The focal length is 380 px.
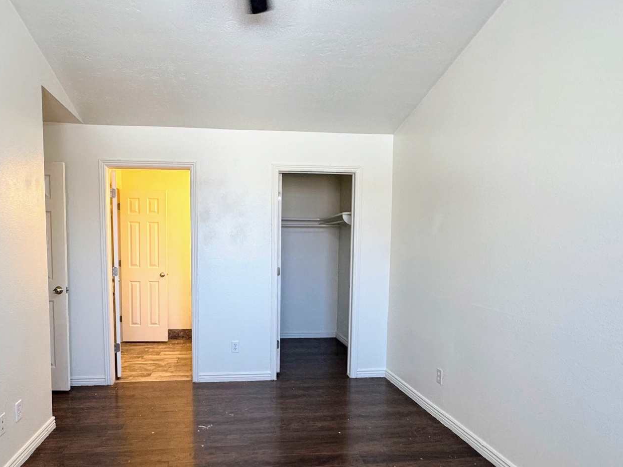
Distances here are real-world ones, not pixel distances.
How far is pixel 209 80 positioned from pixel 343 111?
1129 millimetres

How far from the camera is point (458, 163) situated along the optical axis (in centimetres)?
283

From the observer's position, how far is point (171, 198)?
194 inches

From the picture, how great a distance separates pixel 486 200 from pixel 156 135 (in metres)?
2.62

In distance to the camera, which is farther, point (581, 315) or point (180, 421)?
point (180, 421)

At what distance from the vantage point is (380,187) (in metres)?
3.81

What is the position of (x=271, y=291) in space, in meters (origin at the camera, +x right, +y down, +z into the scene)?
(-0.41, 0.58, 3.53)

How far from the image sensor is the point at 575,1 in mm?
2056

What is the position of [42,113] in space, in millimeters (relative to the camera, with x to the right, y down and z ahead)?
(-1868, -805, 2520)

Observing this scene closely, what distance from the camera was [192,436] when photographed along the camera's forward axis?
2.38 m

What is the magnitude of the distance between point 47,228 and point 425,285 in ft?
10.3

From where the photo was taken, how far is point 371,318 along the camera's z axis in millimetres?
3763

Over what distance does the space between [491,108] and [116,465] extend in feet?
10.1

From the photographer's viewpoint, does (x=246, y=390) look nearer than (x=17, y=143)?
No

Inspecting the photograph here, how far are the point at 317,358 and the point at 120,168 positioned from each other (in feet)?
9.45

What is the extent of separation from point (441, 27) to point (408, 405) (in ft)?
8.87

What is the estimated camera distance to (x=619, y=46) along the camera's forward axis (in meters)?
1.85

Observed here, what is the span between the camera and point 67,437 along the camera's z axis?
2.26m

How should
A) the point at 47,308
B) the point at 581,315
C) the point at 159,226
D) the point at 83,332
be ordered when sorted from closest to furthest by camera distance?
the point at 581,315 → the point at 47,308 → the point at 83,332 → the point at 159,226

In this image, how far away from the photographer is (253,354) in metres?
3.50

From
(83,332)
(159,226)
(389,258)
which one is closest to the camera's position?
(83,332)

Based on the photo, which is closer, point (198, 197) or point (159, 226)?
point (198, 197)

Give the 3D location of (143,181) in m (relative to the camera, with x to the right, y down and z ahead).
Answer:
(-2.16, -0.61, 4.69)
